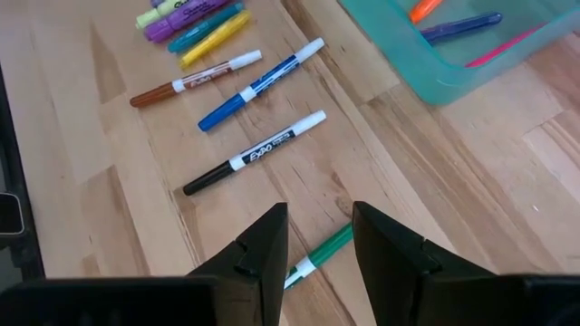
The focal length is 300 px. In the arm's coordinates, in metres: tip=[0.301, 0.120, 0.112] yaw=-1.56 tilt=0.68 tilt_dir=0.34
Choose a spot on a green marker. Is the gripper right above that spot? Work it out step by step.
Green marker: at (323, 251)
Spot straight below the gripper: (350, 231)
Offset right in the image ≈ -0.019 m
Offset up in the image ≈ -0.015 m
Image right, in the arm's axes = (cos(yaw), sin(yaw)) = (cos(-1.56), sin(-1.56)) = (0.011, -1.000)
Image up, in the arm's axes = (-sin(yaw), cos(yaw)) = (1.000, 0.011)
Move = offset right × image right + offset up × image up = -0.019 × (0.011, -1.000) + (-0.015) × (1.000, 0.011) = (-0.015, 0.019) m
Target = tip + move = (0.301, 0.120) + (-0.015, 0.019) = (0.286, 0.139) m
Length of the move = √((-0.015)² + 0.019²) = 0.024 m
Lined up (within 0.02 m)? 0.024 ≥ 0.02, so no
